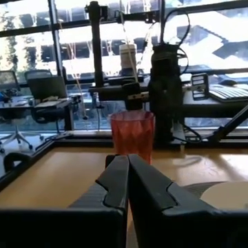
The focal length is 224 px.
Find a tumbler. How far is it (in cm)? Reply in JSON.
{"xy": [132, 134], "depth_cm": 44.8}
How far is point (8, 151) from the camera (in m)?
2.961
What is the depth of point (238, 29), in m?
2.624
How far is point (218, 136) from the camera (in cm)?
62.3
